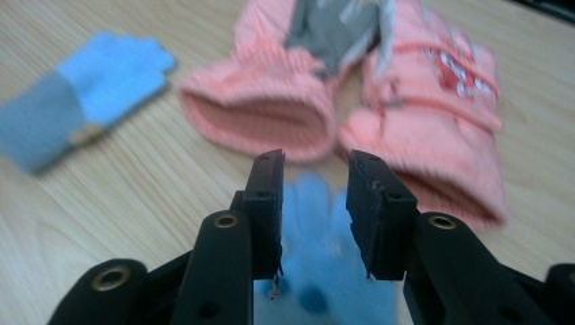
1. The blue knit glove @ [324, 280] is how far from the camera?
14.4cm.
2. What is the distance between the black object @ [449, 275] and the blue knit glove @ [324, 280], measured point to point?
8.7cm.
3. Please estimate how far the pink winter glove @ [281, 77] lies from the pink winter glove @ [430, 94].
8.9cm.
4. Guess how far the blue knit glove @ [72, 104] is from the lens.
19.3cm.
